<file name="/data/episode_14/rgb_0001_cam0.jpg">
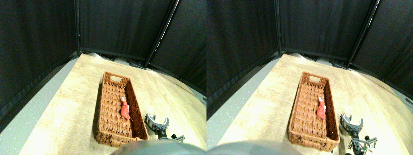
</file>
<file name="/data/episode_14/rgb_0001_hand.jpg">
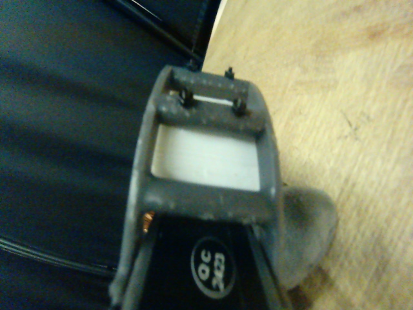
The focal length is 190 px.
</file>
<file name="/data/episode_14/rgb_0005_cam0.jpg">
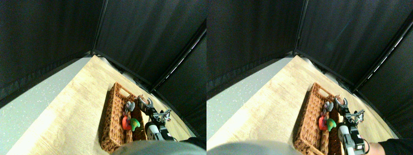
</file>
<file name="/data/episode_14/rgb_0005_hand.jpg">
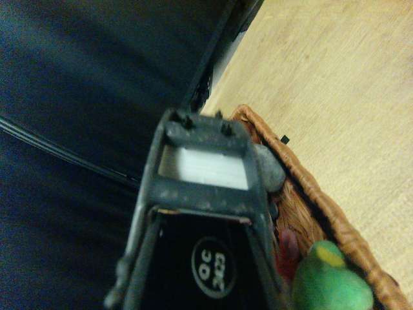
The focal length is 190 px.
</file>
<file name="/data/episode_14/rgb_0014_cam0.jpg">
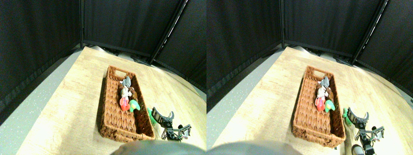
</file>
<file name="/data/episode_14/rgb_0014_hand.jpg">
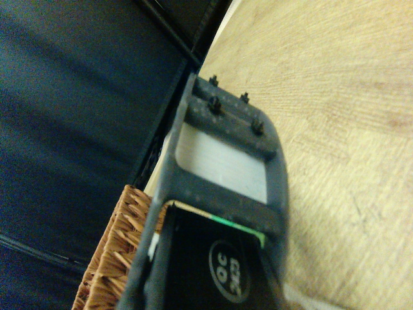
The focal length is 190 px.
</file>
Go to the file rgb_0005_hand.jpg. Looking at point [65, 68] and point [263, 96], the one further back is point [65, 68].
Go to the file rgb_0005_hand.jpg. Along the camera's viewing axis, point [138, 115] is twenty-four inches out.
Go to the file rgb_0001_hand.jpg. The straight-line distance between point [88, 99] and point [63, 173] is eleven inches.
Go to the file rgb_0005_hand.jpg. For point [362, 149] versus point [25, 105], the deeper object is point [25, 105].
